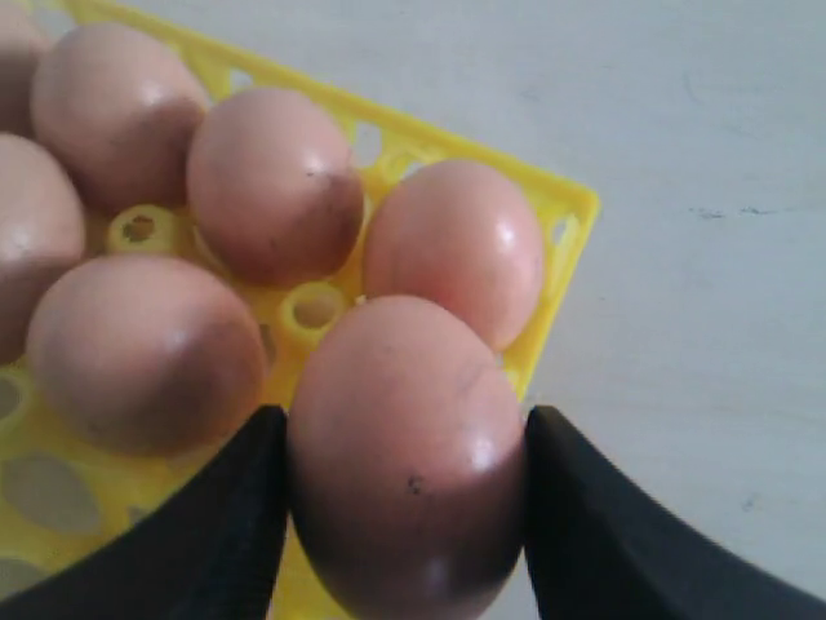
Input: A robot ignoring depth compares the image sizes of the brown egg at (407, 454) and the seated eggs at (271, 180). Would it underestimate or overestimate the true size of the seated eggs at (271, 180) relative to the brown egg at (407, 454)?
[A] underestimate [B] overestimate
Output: [A]
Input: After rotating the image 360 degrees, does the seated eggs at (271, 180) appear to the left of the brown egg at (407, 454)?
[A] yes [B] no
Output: [A]
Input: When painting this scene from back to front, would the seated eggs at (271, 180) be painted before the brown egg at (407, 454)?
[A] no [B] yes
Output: [B]
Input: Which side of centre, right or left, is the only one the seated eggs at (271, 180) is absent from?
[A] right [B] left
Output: [A]
